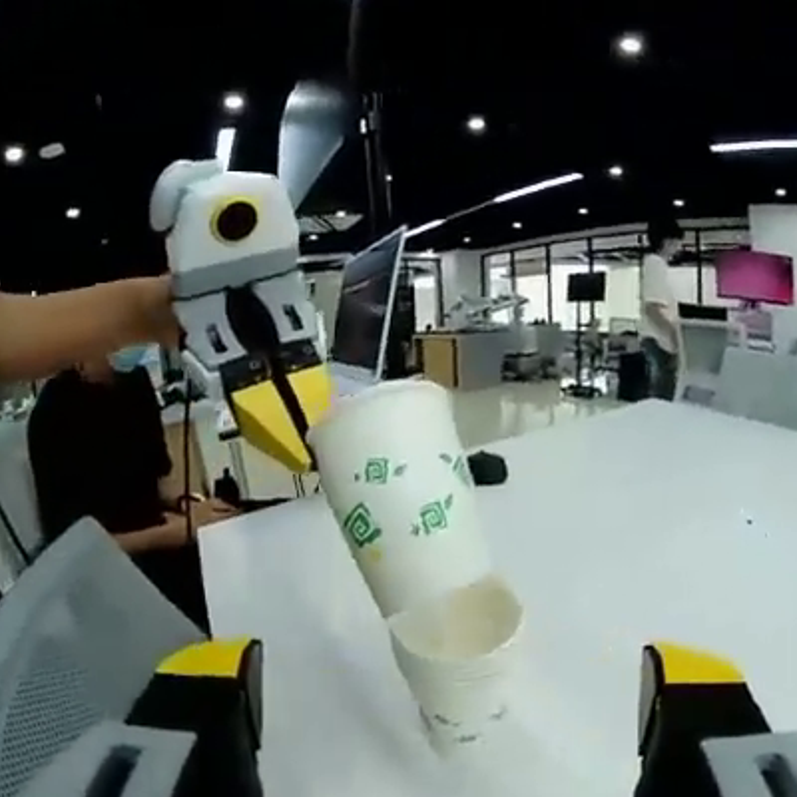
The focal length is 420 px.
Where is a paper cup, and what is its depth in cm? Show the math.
Position in the image: (387, 441)
Edge pixels: (371, 389), (430, 596)
Size in the image = √((430 - 371)² + (596 - 389)²) = 215 px
Physical size ≈ 8.4 cm
Depth = focal length · physical size / size in the image = 420 · 8.4 / 215 = 16.4 cm
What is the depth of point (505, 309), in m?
5.149
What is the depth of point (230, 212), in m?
0.176
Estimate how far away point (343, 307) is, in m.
0.831
